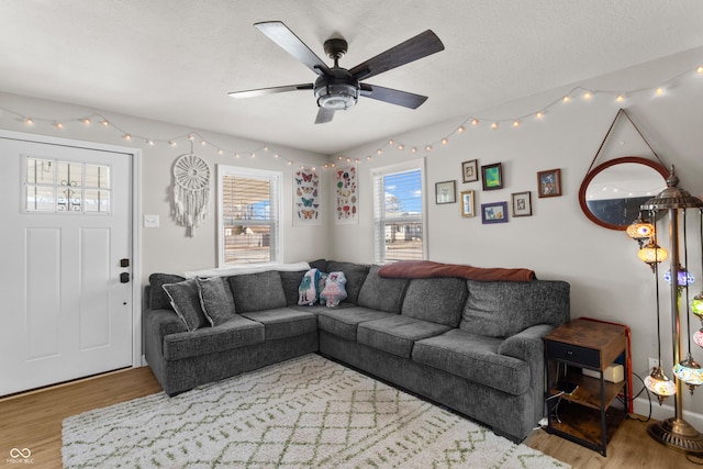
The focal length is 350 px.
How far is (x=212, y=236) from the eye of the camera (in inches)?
159

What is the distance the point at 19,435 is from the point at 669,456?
4.07 m

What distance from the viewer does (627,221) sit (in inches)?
101

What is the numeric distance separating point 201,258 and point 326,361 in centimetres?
180

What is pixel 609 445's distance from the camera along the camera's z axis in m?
2.18

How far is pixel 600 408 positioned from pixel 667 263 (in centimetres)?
114

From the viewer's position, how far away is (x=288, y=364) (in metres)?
3.49

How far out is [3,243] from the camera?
288 centimetres

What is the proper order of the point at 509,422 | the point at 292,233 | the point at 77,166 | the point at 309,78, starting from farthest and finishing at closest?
the point at 292,233 > the point at 77,166 > the point at 309,78 > the point at 509,422

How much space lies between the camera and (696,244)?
7.62ft

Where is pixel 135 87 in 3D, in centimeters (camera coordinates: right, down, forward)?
(-173, -118, 282)

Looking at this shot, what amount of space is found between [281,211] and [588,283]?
3425mm

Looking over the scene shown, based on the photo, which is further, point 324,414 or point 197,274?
point 197,274

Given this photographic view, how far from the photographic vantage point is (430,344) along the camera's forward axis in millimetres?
2637

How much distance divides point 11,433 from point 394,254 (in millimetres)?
3630

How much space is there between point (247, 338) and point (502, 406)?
6.90 ft

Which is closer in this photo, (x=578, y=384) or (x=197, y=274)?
(x=578, y=384)

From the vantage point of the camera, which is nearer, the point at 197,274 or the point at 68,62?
the point at 68,62

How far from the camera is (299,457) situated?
2064 millimetres

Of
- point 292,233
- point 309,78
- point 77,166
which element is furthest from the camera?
point 292,233

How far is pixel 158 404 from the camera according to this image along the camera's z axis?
270cm

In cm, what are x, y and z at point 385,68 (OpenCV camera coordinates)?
(19, -94, 199)

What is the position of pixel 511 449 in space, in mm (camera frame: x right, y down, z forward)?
(956, 1288, 2109)
